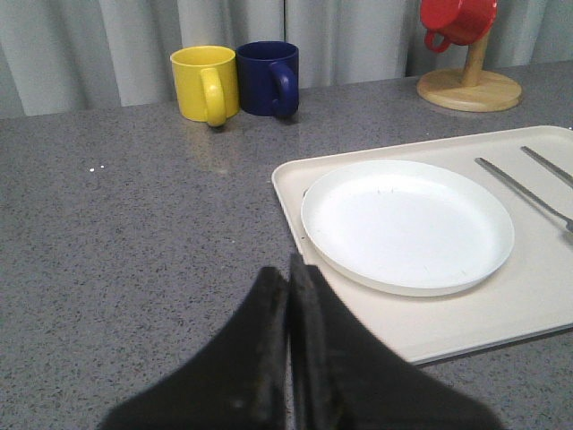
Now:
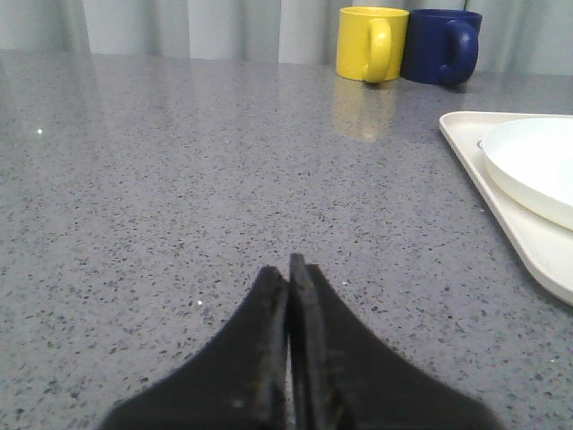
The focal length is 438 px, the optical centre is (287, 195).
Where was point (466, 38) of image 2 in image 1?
[285, 80]
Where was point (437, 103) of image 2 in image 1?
[272, 143]
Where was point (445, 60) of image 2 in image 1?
[275, 95]
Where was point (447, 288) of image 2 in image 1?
hidden
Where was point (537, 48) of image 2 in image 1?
[352, 61]
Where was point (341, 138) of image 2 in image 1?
[191, 212]
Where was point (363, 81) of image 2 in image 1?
[206, 124]
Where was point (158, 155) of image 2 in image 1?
[18, 279]
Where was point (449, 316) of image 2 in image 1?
hidden
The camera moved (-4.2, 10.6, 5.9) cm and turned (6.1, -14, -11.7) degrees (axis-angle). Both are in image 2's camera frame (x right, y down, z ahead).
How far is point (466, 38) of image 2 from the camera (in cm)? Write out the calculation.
Match in image 1: (285, 80)
Lens distortion: small
With the camera's turn undone = (285, 80) rotated by (-6.1, 14, 11.7) degrees = (412, 138)
Shift in y = 138 - 38 = 100 px
Pixels from centre = 138 - 195 = -57 px
Depth = (focal length × move down - pixels from centre × move ahead) / shift = (438 × 10.6 - (-57) × 5.9) / 100 = (4642.8 - (-336.3)) / 100 = 4979.1 / 100 = 49.8 cm
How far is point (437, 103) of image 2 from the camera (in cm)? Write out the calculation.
Match in image 1: (272, 143)
Lens distortion: small
With the camera's turn undone = (272, 143) rotated by (-6.1, 14, 11.7) degrees = (386, 198)
Shift in y = 198 - 103 = 95 px
Pixels from centre = 198 - 195 = 3 px
Depth = (focal length × move down - pixels from centre × move ahead) / shift = (438 × 10.6 - 3 × 5.9) / 95 = (4642.8 - 17.7) / 95 = 4625.1 / 95 = 48.7 cm
